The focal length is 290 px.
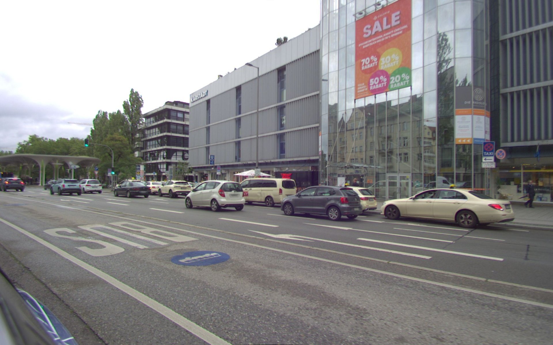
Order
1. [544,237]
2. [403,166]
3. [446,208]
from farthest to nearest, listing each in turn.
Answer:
[403,166], [446,208], [544,237]

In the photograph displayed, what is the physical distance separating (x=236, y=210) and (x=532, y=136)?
71.0ft

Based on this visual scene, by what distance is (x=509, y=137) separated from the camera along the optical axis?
21072 mm

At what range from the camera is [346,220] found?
36.9ft

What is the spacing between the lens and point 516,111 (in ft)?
68.4

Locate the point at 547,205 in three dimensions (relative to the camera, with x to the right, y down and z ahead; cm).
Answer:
(1986, 237, 2076)

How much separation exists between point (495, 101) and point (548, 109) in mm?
3108

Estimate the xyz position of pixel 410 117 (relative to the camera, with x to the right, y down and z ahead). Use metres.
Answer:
(10.25, -3.89, 21.27)

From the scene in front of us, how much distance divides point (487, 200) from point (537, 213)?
9.92m

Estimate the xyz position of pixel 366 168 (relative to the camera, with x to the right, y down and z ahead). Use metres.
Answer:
(7.73, -0.24, 23.54)

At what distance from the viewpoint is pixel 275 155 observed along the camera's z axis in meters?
41.6

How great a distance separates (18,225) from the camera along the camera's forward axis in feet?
28.6

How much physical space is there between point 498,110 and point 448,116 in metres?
5.82

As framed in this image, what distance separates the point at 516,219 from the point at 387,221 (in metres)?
4.40

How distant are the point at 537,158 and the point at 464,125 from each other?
765 centimetres

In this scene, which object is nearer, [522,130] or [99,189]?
[522,130]

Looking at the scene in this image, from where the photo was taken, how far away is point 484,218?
10.2 metres

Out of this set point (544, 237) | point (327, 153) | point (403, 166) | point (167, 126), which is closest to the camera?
point (544, 237)

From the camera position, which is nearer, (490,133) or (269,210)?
(269,210)

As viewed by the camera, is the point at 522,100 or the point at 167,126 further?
the point at 167,126

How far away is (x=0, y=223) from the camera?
9027 mm

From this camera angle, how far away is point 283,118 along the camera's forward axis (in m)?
41.6

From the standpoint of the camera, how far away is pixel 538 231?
10.4 meters
